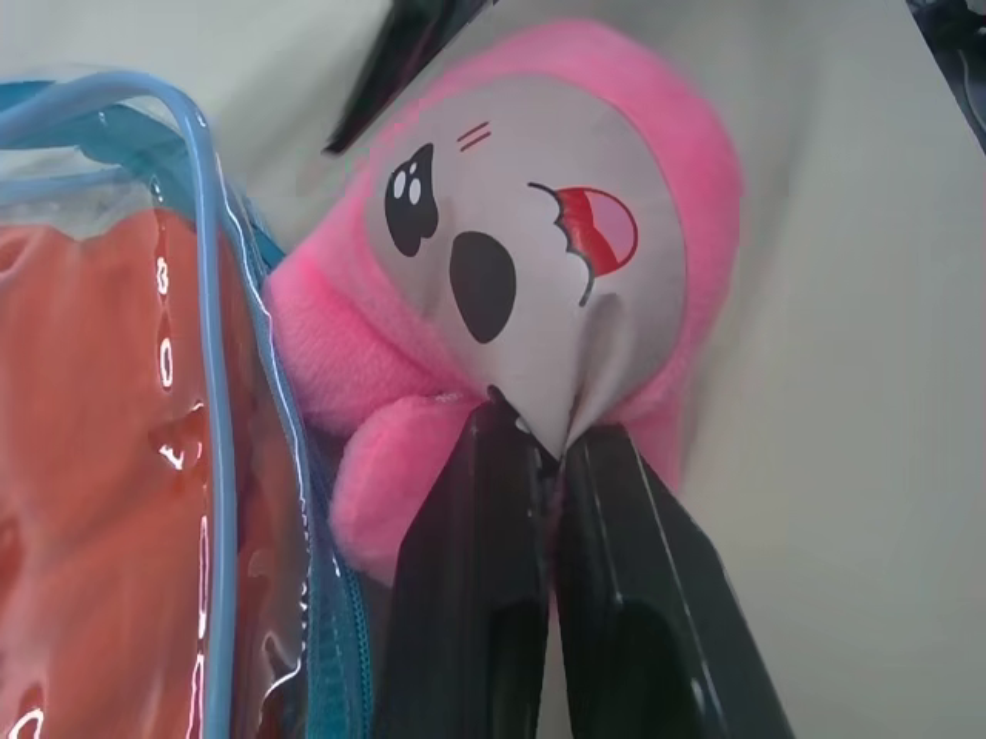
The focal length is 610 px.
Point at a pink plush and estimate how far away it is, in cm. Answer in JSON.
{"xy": [539, 250], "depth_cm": 8.0}
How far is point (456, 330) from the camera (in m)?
0.088
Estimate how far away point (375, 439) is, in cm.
9.8
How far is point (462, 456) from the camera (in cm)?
7.0
